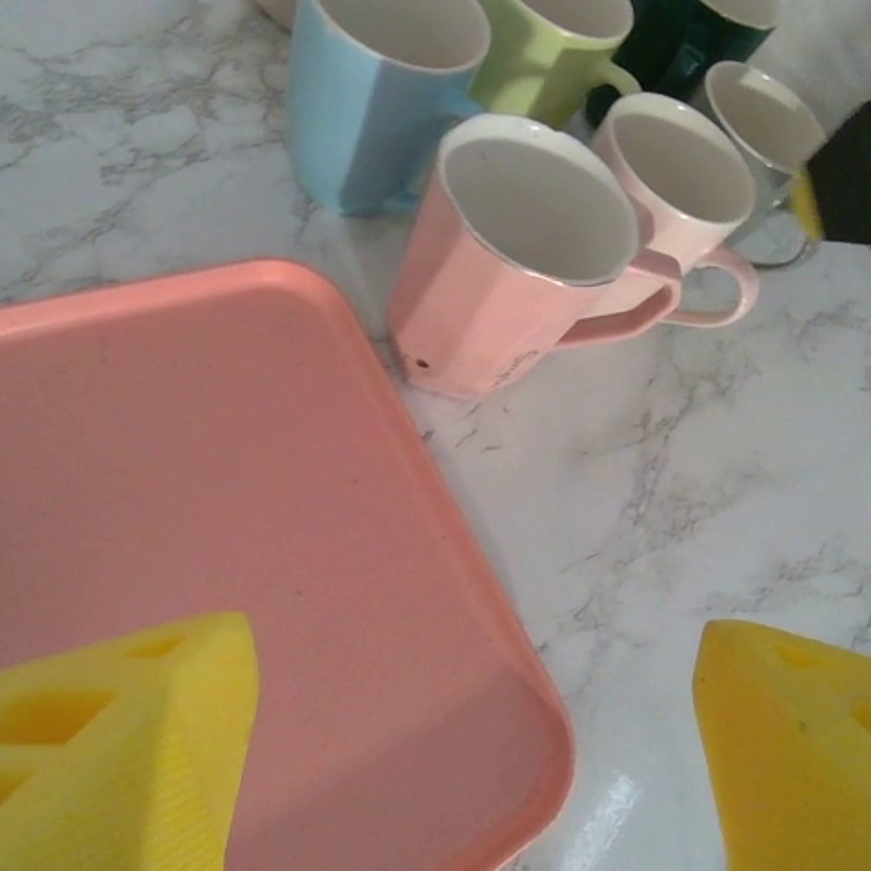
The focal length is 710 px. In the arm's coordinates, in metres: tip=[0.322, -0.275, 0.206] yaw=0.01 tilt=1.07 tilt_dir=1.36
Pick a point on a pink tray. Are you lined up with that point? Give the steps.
Pink tray: at (129, 458)
Where the gripper would land if lowered vertically: (279, 756)
Error right in the picture ≈ -0.072 m
Error up in the picture ≈ 0.103 m
Picture right, in the arm's axes = (cos(yaw), sin(yaw)) = (cos(0.01), sin(0.01)) = (1.000, 0.010)
Picture up, in the arm's axes = (-sin(yaw), cos(yaw)) = (-0.010, 1.000)
Move = error right × picture right + error up × picture up = -0.072 × (1.000, 0.010) + 0.103 × (-0.010, 1.000) = (-0.073, 0.102) m
Target = tip + move = (0.322, -0.275) + (-0.073, 0.102) = (0.249, -0.173) m
Length of the move = √((-0.073)² + 0.102²) = 0.125 m
Lined up (within 0.02 m)? 0.125 ≥ 0.02, so no
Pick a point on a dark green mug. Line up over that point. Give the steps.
Dark green mug: at (681, 37)
Where the gripper would land if lowered vertically: (279, 756)
Error right in the picture ≈ 0.158 m
Error up in the picture ≈ 0.371 m
Picture right, in the arm's axes = (cos(yaw), sin(yaw)) = (cos(0.01), sin(0.01)) = (1.000, 0.010)
Picture up, in the arm's axes = (-sin(yaw), cos(yaw)) = (-0.010, 1.000)
Move = error right × picture right + error up × picture up = 0.158 × (1.000, 0.010) + 0.371 × (-0.010, 1.000) = (0.154, 0.373) m
Target = tip + move = (0.322, -0.275) + (0.154, 0.373) = (0.476, 0.098) m
Length of the move = √(0.154² + 0.373²) = 0.404 m
Already lined up (within 0.02 m)? 0.404 ≥ 0.02, so no
